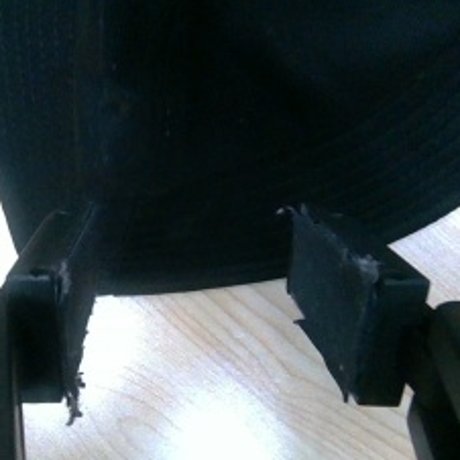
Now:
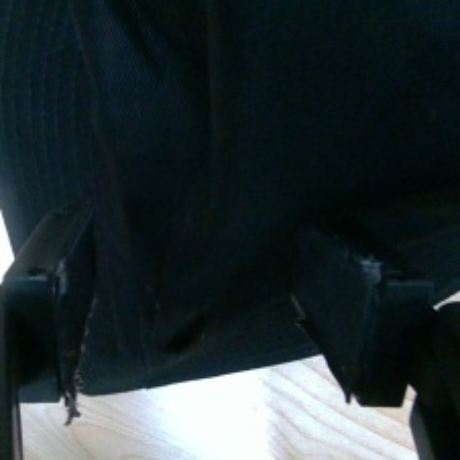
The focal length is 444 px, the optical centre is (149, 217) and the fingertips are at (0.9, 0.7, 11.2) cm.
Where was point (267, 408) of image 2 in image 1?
[250, 337]
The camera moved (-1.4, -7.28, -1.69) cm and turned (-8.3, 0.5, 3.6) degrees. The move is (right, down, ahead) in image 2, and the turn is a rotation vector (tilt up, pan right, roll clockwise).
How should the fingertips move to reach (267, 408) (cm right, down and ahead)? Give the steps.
In image 1: (250, 337)
Lens distortion: small
With the camera's turn undone = (250, 337) rotated by (8.3, -0.5, -3.6) degrees = (248, 264)
Parallax in y = 264 - 408 = -144 px
Pixels from centre = 264 - 217 = 47 px
Depth = (focal length * move down - pixels from centre * move ahead) / parallax = (444 * (-7.28) - 47 * (-1.69)) / (-144) = (-3232.32 - (-79.43)) / (-144) = -3152.89 / (-144) = 21.9 cm
Right of the camera = (x - centre x) * depth / focal length = (267 - 149) * 21.9 / 444 = 5.8 cm
Down from the camera = (y - centre y) * depth / focal length = (408 - 217) * 21.9 / 444 = 9.4 cm
Offset = (right, down, depth) - fingertips = (5.8, 9.4, 21.9) - (0.9, 0.7, 11.2) = (4.9, 8.7, 10.7) cm
Between the fingers? no
